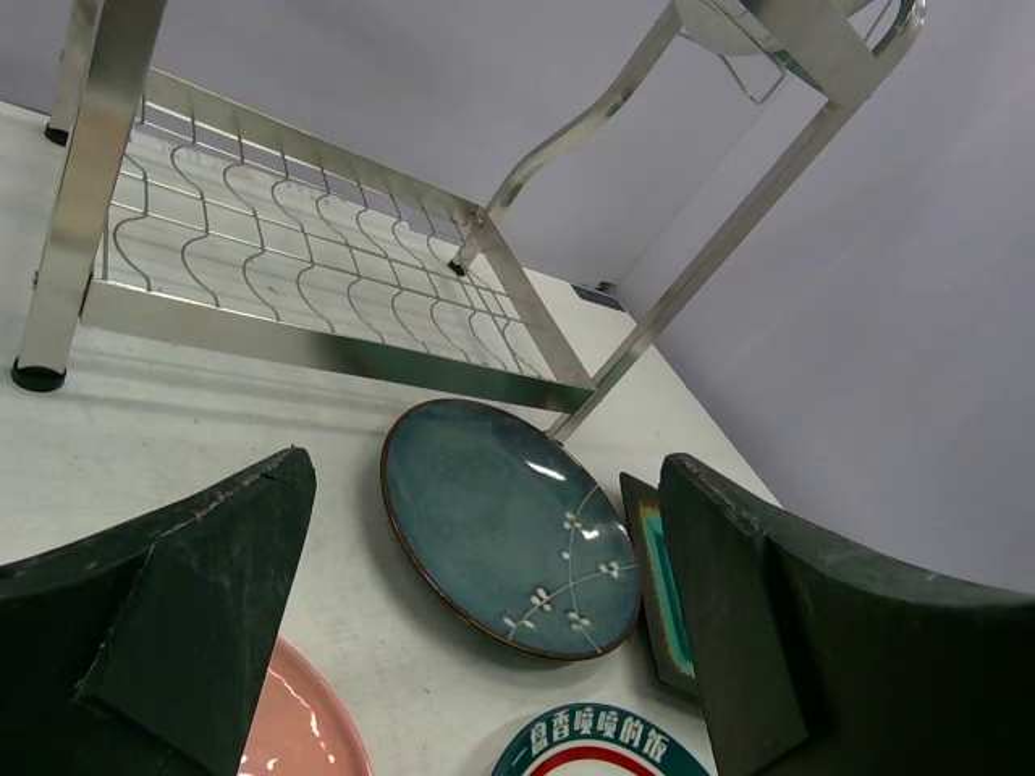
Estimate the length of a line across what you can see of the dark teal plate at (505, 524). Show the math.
Real size ≈ 20.6 cm
Edge pixels: (399, 419), (621, 641)
Size in the image = sqrt((621 - 399)^2 + (641 - 419)^2) = 314 px
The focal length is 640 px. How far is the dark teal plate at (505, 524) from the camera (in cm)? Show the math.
Distance = focal length * real size / size in the image = 640 * 20.6 / 314 = 42.0 cm
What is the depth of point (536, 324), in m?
0.593
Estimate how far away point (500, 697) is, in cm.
35.7
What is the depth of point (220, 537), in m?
0.104
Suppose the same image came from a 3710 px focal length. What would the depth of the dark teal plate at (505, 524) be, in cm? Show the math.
Distance = focal length * real size / size in the image = 3710 * 20.6 / 314 = 243.4 cm
